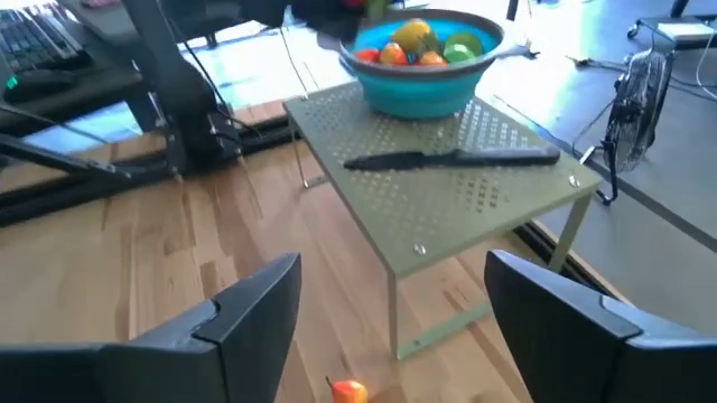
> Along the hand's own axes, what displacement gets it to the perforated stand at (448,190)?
right: 6.8 cm, down: 5.7 cm, forward: 23.1 cm
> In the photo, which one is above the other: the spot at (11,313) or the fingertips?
the fingertips
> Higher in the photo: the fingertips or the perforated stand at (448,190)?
the perforated stand at (448,190)
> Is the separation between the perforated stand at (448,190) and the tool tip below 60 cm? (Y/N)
Y
